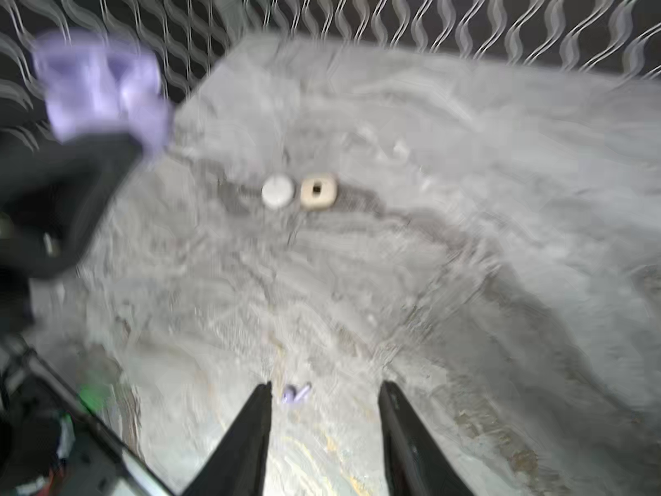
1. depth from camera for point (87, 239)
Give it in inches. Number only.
5.9
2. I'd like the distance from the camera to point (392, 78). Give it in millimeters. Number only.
496
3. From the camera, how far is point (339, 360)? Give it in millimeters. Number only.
318
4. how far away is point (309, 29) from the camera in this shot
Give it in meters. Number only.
0.621
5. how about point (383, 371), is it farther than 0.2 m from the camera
Yes
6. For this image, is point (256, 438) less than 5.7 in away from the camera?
Yes
